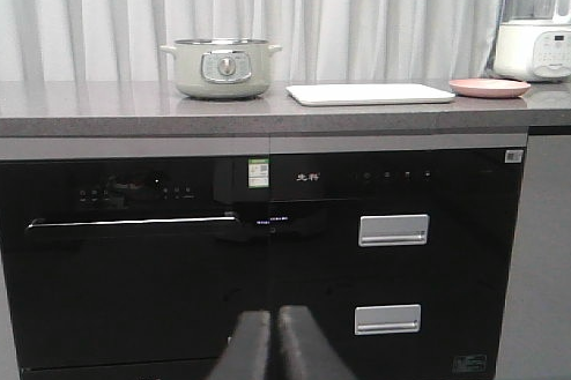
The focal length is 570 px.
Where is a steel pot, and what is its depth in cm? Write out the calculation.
Pixel: (215, 68)
Edge pixels: (175, 69), (269, 69)
Apparent size = 269 - 175 = 94 px
Physical size ≈ 22.9 cm
Depth = focal length · physical size / apparent size = 570 · 22.9 / 94 = 138.9 cm
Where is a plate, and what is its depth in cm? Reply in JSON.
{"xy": [482, 88], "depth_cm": 139.6}
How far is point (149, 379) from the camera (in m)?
1.384
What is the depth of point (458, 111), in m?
1.247
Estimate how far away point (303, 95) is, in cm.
138.7
